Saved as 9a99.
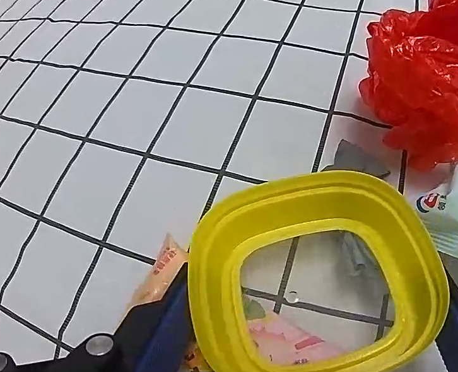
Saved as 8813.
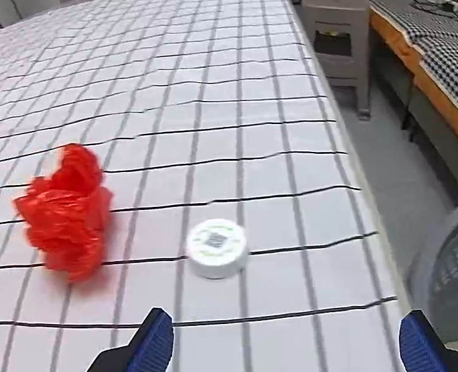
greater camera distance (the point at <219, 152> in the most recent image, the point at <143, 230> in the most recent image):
the point at <219, 152> in the most recent image
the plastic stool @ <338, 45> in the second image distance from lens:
1521 millimeters
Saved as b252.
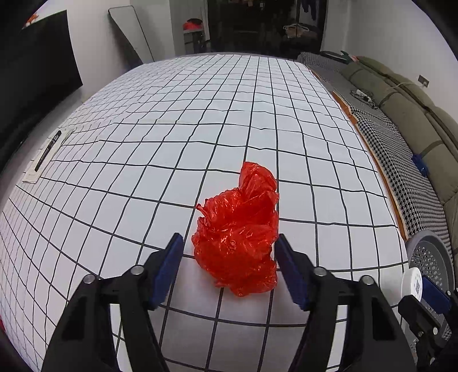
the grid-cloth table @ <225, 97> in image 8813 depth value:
384 millimeters
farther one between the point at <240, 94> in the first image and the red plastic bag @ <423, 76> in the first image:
the point at <240, 94> in the first image
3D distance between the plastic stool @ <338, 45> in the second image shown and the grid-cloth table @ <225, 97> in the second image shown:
1334 millimeters
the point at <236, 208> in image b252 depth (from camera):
90 millimeters
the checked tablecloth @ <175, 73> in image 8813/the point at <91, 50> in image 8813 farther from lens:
the point at <91, 50> in image 8813
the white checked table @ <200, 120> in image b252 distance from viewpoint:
257 millimeters
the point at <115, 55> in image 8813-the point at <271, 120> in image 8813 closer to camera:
the point at <271, 120> in image 8813
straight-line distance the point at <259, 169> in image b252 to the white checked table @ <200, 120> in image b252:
196 millimeters
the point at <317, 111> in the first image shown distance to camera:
184 millimeters
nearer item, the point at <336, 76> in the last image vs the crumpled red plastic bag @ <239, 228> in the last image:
the crumpled red plastic bag @ <239, 228> in the last image
